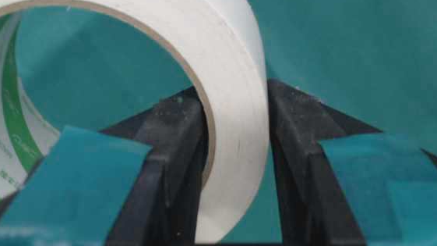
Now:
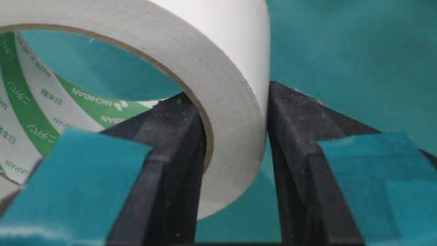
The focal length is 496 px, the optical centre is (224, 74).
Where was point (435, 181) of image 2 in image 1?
on the gripper
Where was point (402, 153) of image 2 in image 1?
on the gripper
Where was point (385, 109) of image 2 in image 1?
out of view
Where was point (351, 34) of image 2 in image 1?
out of view
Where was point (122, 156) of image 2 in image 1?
on the gripper
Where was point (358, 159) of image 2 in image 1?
on the gripper
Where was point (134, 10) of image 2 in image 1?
moved
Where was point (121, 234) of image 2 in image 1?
on the gripper
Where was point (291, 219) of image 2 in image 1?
on the gripper
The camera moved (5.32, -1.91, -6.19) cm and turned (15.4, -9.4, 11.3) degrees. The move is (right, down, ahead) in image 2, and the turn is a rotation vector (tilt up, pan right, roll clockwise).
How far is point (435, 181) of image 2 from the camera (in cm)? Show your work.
Match in image 1: it moves with the camera, so can't triangulate
Estimated depth ≈ 7.8 cm
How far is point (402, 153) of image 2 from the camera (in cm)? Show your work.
Match in image 1: it moves with the camera, so can't triangulate
Estimated depth ≈ 8.6 cm
